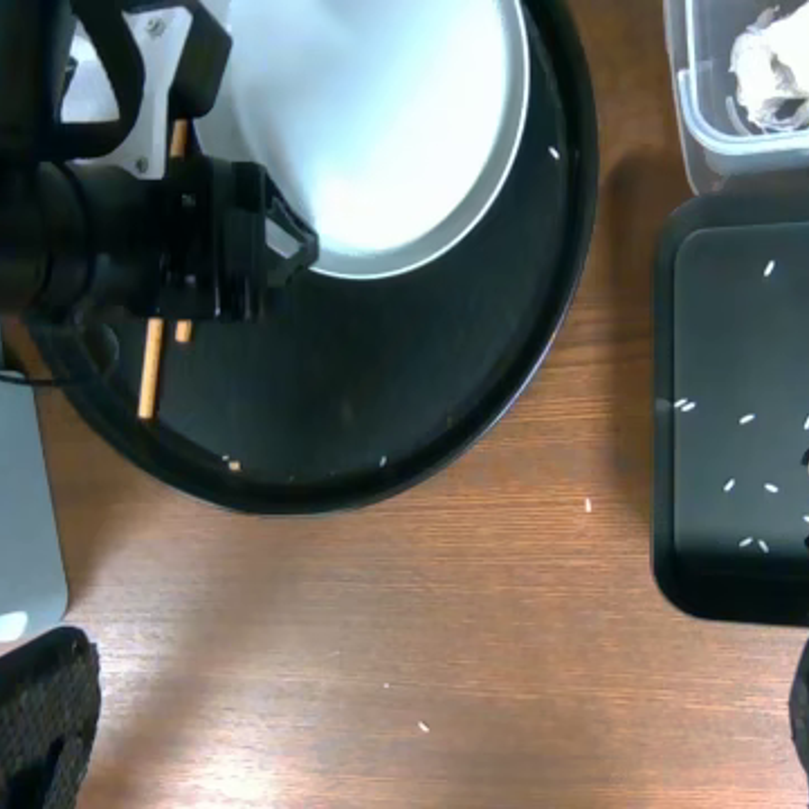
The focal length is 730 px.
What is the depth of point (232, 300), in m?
0.30
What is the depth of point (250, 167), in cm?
29.4
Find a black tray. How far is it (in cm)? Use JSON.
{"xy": [329, 401], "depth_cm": 41.6}
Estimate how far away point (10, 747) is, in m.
0.08
